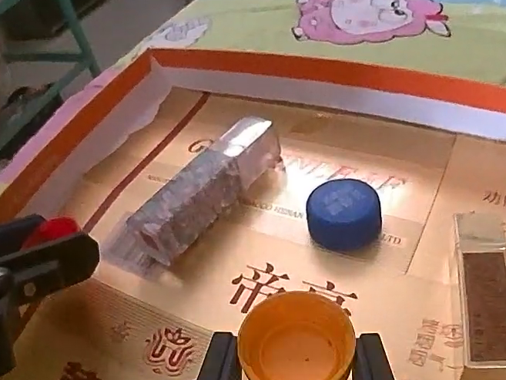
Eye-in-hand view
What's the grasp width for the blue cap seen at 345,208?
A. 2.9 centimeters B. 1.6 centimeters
A. 2.9 centimeters
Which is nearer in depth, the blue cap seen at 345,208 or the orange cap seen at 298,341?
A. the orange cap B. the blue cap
A. the orange cap
